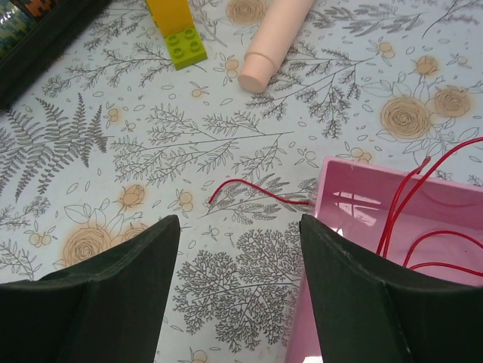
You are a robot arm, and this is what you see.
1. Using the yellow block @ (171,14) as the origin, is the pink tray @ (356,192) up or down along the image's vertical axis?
down
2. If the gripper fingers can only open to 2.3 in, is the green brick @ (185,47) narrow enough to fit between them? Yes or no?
Yes.
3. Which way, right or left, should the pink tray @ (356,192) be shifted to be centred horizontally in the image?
left
